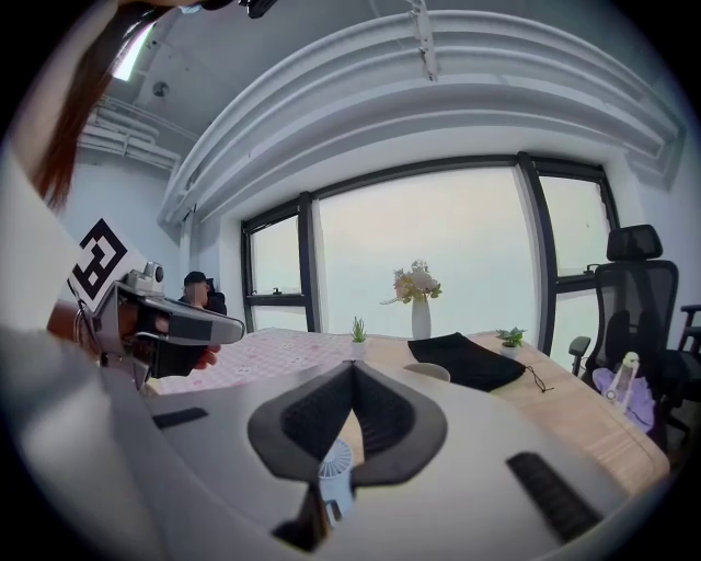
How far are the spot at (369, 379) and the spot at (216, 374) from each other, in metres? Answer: 0.650 metres
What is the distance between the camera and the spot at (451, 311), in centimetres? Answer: 98.1 centimetres
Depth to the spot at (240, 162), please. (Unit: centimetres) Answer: 98.6 centimetres
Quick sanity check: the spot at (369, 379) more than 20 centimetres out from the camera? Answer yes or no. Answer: No
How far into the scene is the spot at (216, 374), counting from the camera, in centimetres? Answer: 43.0 centimetres
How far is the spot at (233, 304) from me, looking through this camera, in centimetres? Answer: 152.8 centimetres
